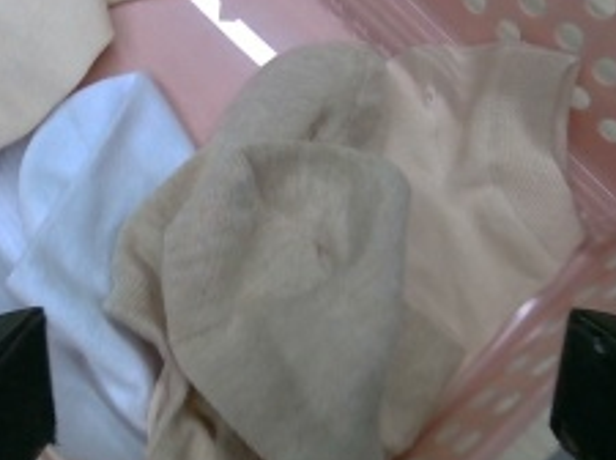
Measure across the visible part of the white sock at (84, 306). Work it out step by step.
True span ~ 12.3 cm
Edge pixels: (64, 455), (117, 78)
Span in pixels = sqrt((117 - 64)**2 + (455 - 78)**2) = 381 px
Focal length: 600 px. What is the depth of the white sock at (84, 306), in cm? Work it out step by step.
Distance from the camera = focal length * true span / span in pixels = 600 * 12.3 / 381 = 19.4 cm
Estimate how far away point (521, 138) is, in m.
0.188
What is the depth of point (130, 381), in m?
0.178
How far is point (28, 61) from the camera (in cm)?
19.7
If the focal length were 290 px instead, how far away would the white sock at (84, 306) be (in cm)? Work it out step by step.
Distance from the camera = focal length * true span / span in pixels = 290 * 12.3 / 381 = 9.4 cm
